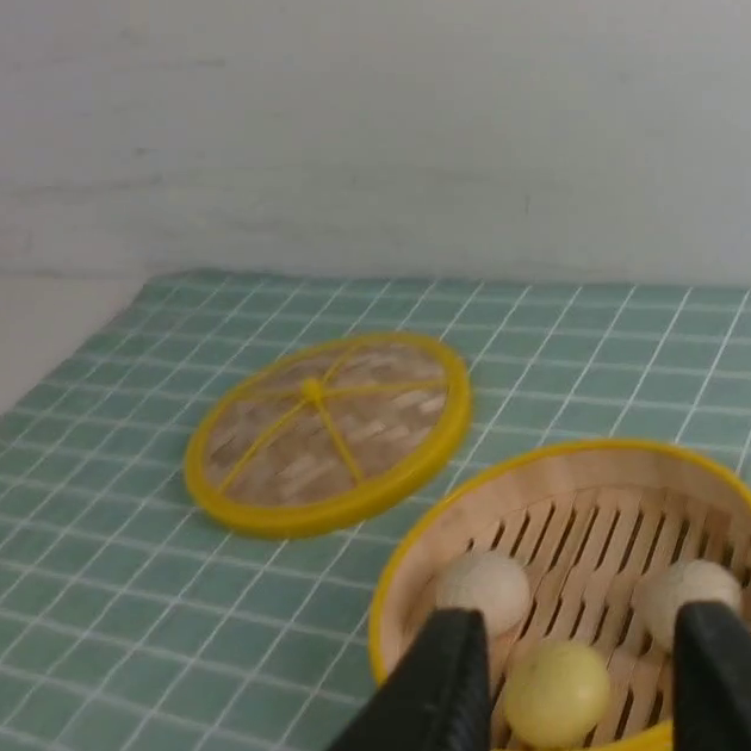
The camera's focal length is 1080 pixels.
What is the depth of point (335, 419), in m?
0.794
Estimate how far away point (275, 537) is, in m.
0.754
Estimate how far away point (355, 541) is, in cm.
73.1
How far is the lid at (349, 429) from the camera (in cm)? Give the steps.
True span ≈ 22.0 cm
Edges: (187, 486), (468, 388)
Apparent span = √((468 - 187)² + (486 - 388)²) = 298 px
Depth = focal length × true span / apparent span = 1080 × 22.0 / 298 = 79.7 cm
